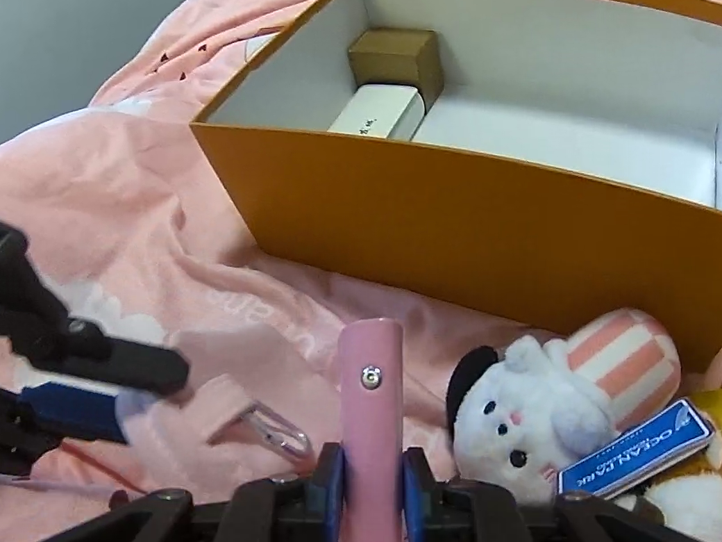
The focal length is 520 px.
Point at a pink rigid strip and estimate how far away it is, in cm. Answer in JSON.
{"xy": [369, 423], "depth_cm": 12.8}
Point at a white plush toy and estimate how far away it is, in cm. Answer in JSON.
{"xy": [529, 415], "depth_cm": 20.5}
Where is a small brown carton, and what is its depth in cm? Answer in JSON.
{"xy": [393, 55], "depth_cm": 34.6}
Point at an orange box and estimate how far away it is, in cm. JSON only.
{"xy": [488, 235], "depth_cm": 22.9}
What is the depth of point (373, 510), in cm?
12.3
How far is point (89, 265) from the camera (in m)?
0.310
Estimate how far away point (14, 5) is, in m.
0.890
